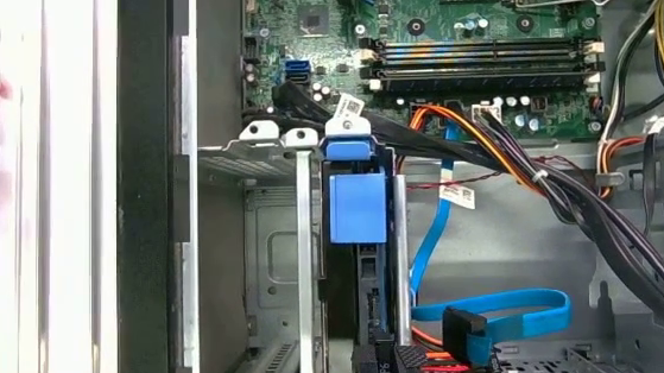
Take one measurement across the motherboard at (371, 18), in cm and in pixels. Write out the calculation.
Real size ≈ 24.6 cm
Edge pixels: (245, 18), (598, 18)
Size in pixels = 598 − 245 = 353 px
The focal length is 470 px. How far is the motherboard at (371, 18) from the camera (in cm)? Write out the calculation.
Depth = focal length × real size ÷ size in pixels = 470 × 24.6 ÷ 353 = 32.8 cm
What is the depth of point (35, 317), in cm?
34.3
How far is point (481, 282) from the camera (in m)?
0.336
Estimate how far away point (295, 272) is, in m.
0.333
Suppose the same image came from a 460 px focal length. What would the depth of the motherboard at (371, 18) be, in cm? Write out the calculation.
Depth = focal length × real size ÷ size in pixels = 460 × 24.6 ÷ 353 = 32.1 cm
